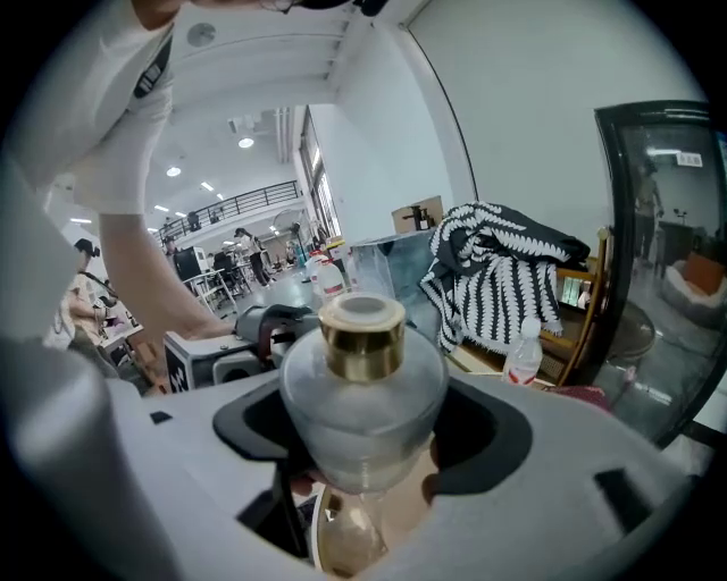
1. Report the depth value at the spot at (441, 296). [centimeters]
94 cm.
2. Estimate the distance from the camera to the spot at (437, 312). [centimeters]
101 cm.
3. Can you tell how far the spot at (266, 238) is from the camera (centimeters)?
599 cm.
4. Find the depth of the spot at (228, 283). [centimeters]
330 cm.
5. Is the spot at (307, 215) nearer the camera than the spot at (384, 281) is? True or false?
False.
